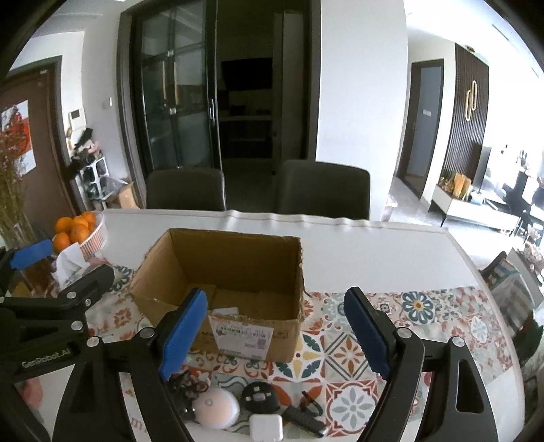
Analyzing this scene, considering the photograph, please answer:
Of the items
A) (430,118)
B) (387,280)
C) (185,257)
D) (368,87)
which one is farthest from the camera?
(430,118)

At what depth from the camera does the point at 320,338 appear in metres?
0.338

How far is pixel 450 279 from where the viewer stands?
0.420m

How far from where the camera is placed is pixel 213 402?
8.45 inches

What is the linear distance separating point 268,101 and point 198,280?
10.064ft

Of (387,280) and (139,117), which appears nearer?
(387,280)

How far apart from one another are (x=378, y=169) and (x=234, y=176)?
6.356 ft

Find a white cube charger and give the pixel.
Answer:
(266,427)

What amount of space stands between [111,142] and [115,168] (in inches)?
10.49

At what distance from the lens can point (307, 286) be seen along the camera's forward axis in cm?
43.7

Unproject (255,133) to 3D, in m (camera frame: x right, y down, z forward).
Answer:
(-0.304, -1.559, 2.965)

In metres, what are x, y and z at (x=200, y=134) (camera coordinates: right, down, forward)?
(-0.574, -0.765, 1.415)

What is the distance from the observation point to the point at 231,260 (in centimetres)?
36.0

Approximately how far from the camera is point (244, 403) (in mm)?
226

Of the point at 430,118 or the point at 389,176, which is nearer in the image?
the point at 389,176

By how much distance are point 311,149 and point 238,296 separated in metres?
1.187

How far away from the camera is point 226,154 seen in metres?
3.186

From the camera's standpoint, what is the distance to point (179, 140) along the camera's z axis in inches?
57.07
